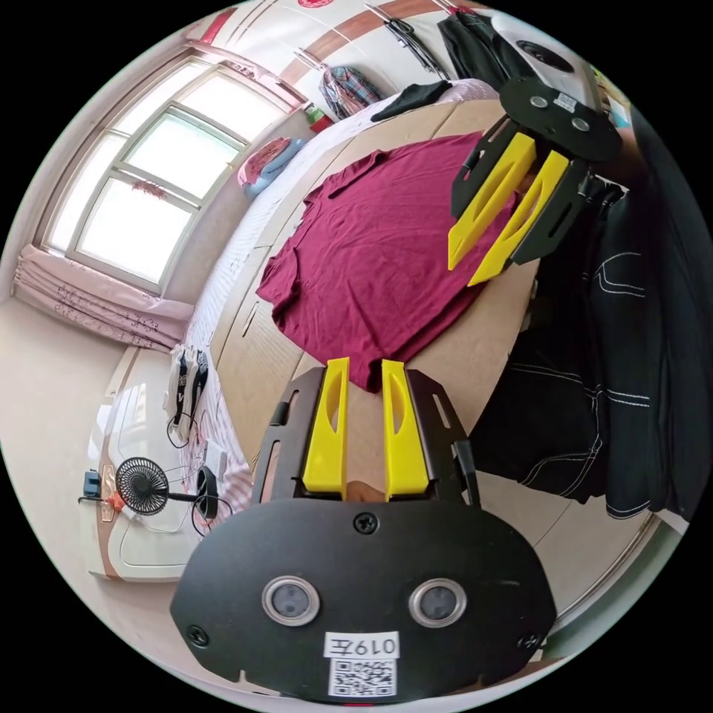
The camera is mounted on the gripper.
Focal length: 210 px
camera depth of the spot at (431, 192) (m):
0.384
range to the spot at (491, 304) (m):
0.275
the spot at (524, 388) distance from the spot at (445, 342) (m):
0.154
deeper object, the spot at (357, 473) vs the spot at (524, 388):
spot at (357, 473)
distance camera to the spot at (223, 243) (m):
2.709
